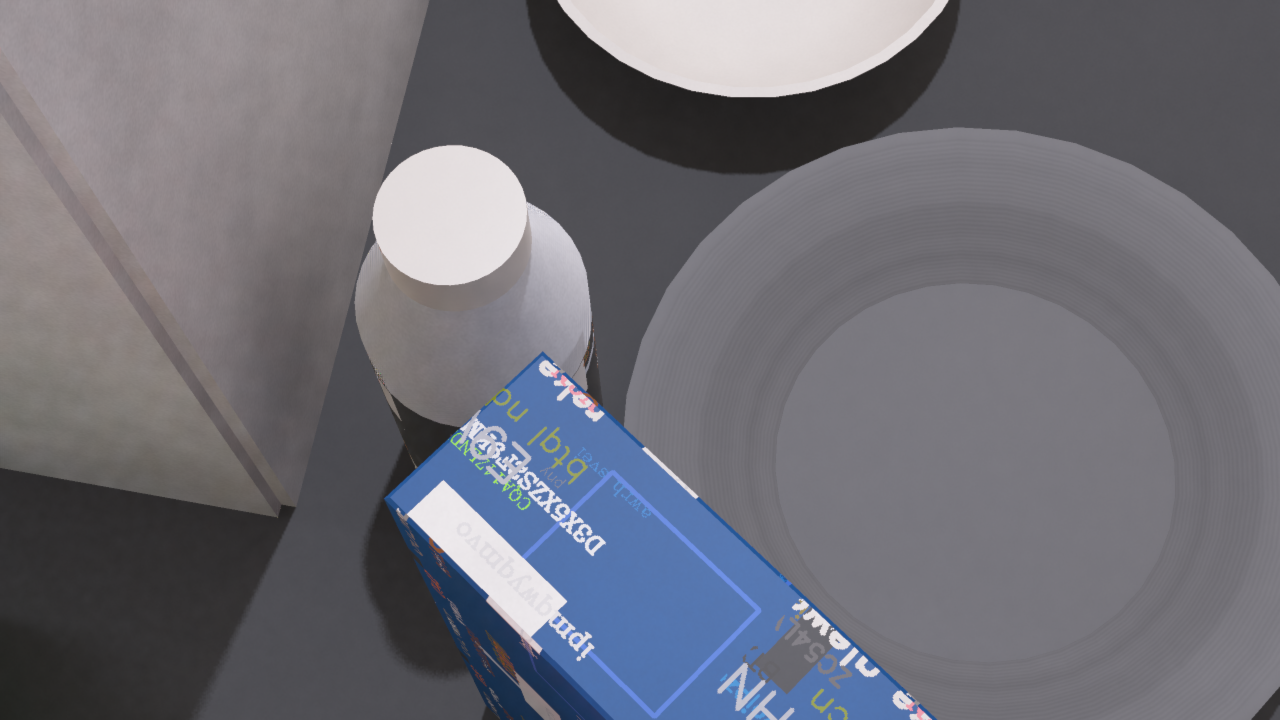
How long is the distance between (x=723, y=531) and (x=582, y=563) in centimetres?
2.3

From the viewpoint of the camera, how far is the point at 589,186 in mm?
527

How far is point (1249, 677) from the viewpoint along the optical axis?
1.503 feet

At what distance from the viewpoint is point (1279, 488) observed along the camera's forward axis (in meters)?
0.48

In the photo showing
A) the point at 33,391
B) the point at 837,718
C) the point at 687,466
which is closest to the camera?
the point at 837,718

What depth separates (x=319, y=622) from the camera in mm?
485

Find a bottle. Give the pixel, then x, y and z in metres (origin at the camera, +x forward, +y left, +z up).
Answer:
[466, 293], at (0.377, 0.034, 0.013)

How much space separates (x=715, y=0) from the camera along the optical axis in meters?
0.54

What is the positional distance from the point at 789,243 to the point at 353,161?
11.4cm

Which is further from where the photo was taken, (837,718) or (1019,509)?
(1019,509)

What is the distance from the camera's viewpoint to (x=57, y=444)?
1.541 feet

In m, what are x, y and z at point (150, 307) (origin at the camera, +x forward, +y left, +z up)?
(0.376, 0.094, 0.010)

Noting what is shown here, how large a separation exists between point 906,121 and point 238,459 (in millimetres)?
204

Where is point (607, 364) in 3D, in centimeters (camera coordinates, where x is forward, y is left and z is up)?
(50.9, 0.8, -0.1)

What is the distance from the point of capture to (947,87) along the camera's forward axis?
536mm

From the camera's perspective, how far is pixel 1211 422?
49.0 cm

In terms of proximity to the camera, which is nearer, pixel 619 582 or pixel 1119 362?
pixel 619 582

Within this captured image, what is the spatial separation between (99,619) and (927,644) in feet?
0.68
